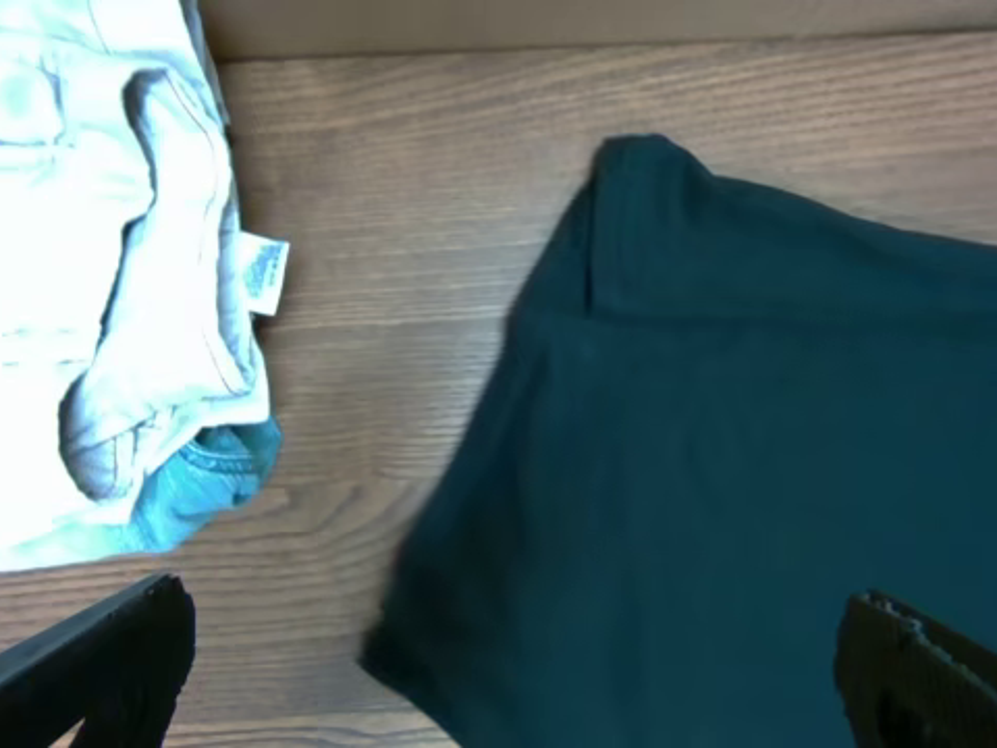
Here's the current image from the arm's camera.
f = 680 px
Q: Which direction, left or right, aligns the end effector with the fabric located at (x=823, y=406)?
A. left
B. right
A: B. right
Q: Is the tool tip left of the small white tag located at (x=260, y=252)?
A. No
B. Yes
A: A. No
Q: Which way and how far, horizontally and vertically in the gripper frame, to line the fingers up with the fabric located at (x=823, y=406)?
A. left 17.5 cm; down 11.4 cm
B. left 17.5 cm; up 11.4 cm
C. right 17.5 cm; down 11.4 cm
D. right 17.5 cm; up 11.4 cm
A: C. right 17.5 cm; down 11.4 cm
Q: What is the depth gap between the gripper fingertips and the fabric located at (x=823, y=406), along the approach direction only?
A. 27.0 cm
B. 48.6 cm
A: A. 27.0 cm
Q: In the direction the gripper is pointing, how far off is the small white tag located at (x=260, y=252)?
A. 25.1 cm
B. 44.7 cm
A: A. 25.1 cm
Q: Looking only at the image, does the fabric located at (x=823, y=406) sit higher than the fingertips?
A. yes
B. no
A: A. yes
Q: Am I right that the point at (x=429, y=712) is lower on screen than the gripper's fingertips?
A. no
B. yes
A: B. yes
